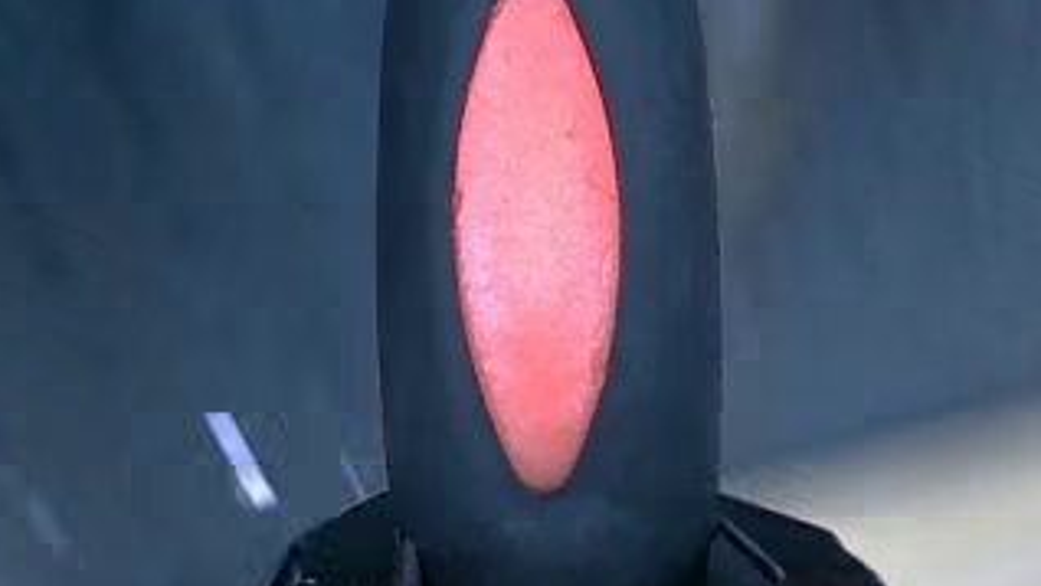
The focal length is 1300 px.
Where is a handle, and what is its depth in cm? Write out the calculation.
Pixel: (541, 332)
Opposite edges: (401, 519), (715, 511)
Span in the image = √((715 - 401)² + (519 - 511)²) = 314 px
Real span ≈ 2.2 cm
Depth = focal length × real span / span in the image = 1300 × 2.2 / 314 = 9.1 cm
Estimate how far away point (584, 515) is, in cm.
8.6
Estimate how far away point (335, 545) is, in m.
0.090
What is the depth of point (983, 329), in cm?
33.2
